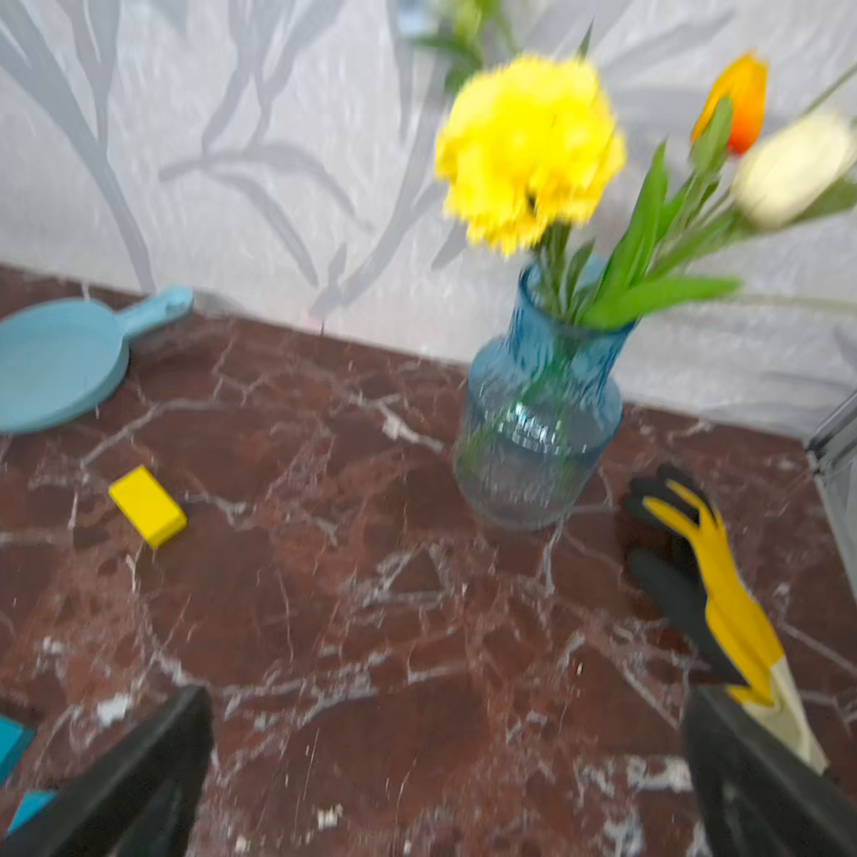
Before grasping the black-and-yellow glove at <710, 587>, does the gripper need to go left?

no

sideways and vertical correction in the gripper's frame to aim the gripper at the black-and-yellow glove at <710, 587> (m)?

Move 0.20 m to the right and 0.17 m down.

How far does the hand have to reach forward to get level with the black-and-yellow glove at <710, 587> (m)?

Roughly 0.21 m ahead of the tips.

